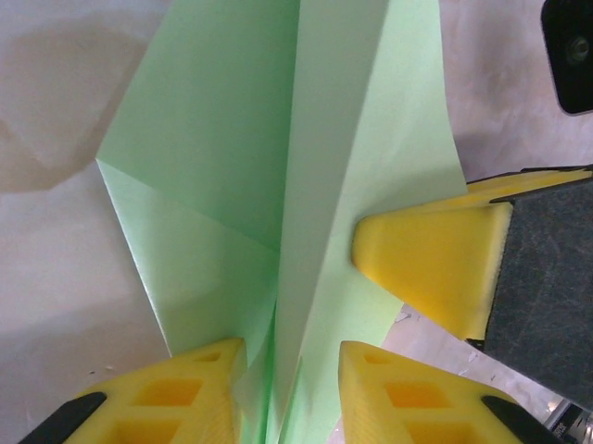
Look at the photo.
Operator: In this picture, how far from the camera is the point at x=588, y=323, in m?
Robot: ~0.079 metres
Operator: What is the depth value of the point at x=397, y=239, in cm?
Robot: ~9.4 centimetres
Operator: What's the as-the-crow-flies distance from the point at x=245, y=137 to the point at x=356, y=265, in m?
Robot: ~0.046 metres
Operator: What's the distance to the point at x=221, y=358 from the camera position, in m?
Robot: ~0.079 metres
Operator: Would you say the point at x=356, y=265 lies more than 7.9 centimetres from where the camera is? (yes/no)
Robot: yes
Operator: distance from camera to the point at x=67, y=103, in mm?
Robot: ~65 millimetres
